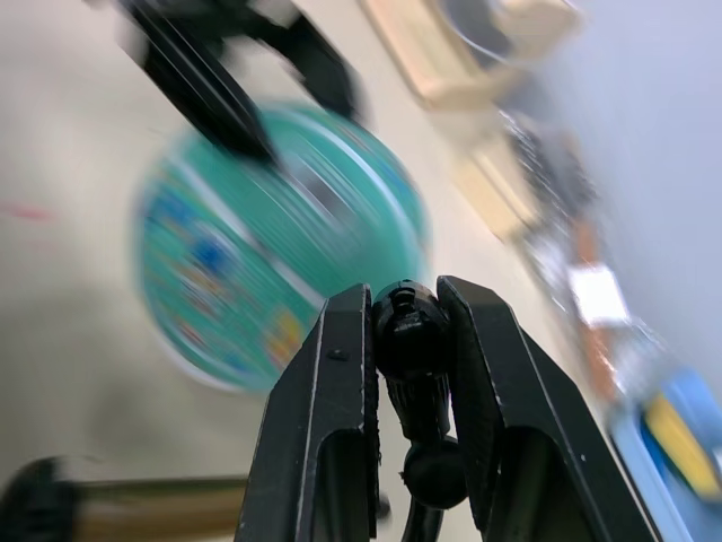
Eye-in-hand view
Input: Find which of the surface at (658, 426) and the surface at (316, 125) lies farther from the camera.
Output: The surface at (658, 426)
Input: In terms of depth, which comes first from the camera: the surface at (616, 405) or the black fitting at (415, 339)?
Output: The black fitting at (415, 339)
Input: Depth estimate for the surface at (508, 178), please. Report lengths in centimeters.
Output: 51.9 cm
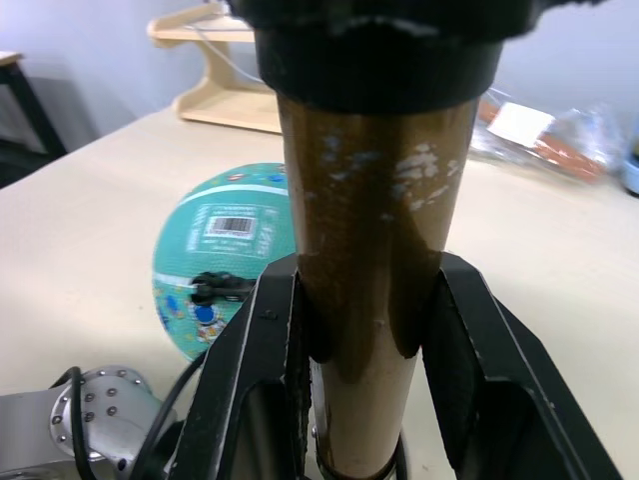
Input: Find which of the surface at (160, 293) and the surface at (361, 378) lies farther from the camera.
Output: The surface at (160, 293)
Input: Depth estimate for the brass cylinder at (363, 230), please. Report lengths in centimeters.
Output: 5.7 cm
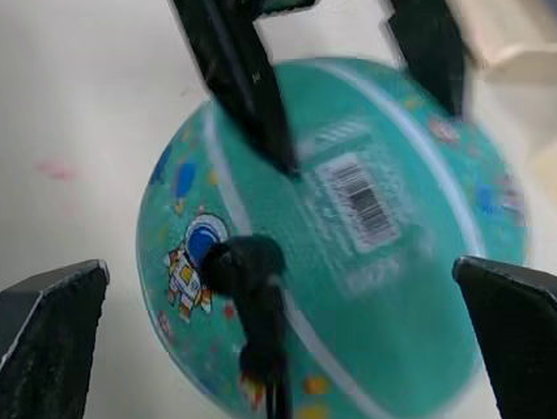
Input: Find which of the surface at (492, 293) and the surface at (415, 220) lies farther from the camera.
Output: The surface at (415, 220)
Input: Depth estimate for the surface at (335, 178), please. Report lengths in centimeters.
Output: 15.1 cm
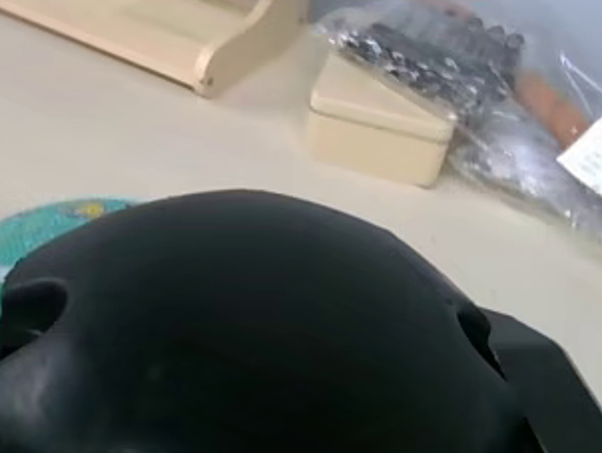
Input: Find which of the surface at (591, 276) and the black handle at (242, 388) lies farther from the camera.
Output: The surface at (591, 276)
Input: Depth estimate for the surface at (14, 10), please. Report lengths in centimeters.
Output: 69.5 cm
